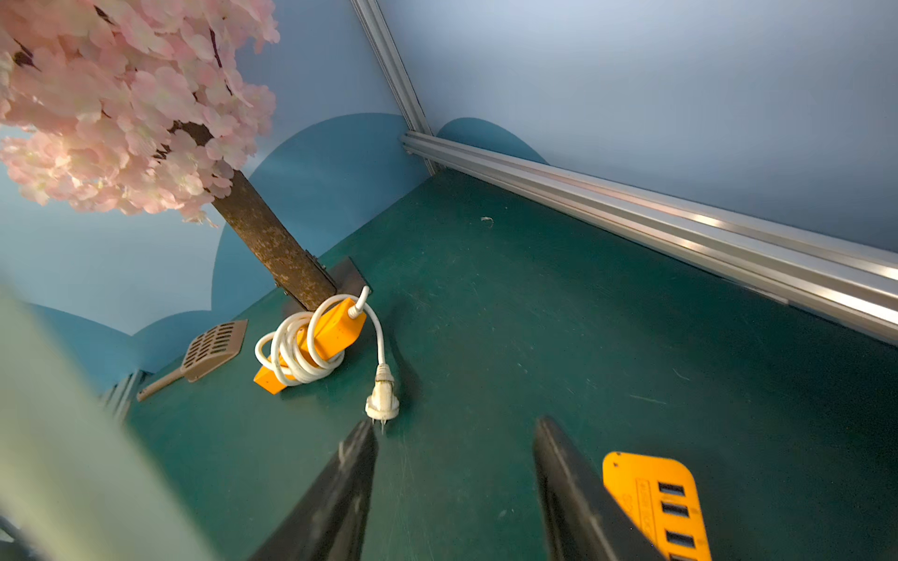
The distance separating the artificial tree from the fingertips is 402 millimetres.
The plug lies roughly 241 millimetres from the fingertips.
